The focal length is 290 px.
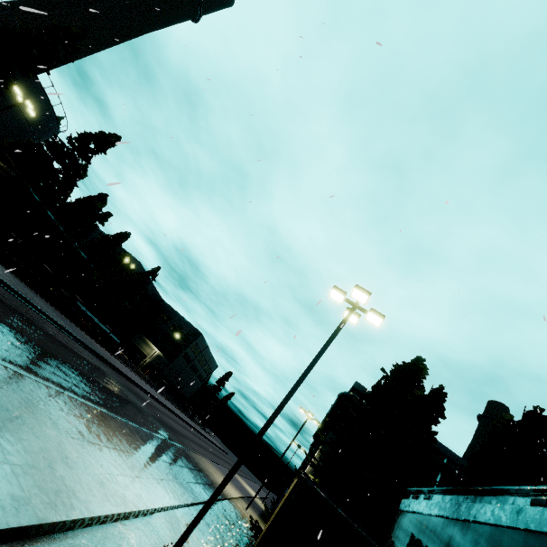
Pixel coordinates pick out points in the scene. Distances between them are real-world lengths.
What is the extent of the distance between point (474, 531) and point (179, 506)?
1312cm

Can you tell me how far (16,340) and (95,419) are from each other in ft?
15.5

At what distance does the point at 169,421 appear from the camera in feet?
108

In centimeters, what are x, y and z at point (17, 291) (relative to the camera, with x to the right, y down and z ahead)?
(-1653, 116, 1860)

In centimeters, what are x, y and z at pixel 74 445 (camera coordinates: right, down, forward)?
(-533, 462, 776)

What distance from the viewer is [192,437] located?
41.5 metres

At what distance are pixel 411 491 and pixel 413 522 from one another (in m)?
0.46

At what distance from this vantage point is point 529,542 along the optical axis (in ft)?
4.25

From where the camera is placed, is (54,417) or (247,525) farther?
(247,525)

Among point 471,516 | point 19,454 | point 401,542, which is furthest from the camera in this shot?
point 19,454

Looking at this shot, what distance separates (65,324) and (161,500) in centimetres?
2059

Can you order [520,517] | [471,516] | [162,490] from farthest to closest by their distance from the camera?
[162,490], [471,516], [520,517]

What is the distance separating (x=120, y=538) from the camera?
6.47 meters

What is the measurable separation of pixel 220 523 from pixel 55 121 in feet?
144

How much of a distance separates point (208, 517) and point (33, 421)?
10.8 m

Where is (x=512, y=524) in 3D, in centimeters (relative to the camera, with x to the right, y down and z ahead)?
(116, 122, 142)

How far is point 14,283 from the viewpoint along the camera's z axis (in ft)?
65.9

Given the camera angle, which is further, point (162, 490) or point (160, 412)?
point (160, 412)

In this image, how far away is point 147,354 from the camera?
202 feet

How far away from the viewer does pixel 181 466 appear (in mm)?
17335

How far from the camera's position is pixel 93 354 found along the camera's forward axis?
2600 centimetres

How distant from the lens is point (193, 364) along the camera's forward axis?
78.4 m

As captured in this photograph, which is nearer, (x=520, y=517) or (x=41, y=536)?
(x=520, y=517)
